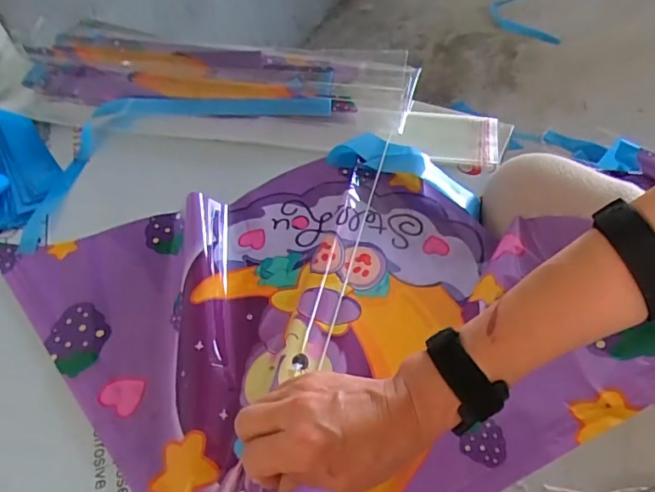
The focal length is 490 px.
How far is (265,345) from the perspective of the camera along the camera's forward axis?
1.592 ft

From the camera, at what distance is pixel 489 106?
1298 millimetres

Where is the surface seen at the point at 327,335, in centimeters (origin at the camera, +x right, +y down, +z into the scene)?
(0.0, 8.3, 45.4)

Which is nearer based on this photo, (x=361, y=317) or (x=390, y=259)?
(x=361, y=317)

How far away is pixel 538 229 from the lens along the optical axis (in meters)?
0.50

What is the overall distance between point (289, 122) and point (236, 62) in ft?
0.49

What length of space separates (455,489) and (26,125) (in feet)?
2.38

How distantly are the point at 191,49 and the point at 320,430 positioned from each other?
0.66 metres

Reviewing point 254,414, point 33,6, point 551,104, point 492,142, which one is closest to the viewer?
point 254,414

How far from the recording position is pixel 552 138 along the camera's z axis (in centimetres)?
123.8

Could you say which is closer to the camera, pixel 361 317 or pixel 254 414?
pixel 254 414

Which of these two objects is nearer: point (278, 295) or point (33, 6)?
point (278, 295)

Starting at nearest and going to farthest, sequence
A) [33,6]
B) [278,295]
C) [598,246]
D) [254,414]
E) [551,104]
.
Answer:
[598,246], [254,414], [278,295], [33,6], [551,104]

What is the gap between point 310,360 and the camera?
0.43 m

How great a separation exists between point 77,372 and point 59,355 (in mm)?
30

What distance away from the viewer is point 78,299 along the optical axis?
543 millimetres

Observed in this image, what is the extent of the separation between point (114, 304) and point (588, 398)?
1.529ft

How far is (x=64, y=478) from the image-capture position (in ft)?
1.56

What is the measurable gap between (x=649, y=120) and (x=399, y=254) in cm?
109.7

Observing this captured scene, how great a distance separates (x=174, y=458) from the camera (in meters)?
0.42

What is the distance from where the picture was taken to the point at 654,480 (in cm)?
76.1

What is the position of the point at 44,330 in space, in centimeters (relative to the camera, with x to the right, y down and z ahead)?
(-30.1, 9.0, 52.0)

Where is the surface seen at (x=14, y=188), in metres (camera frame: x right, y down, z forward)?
(-0.409, -0.075, 0.639)
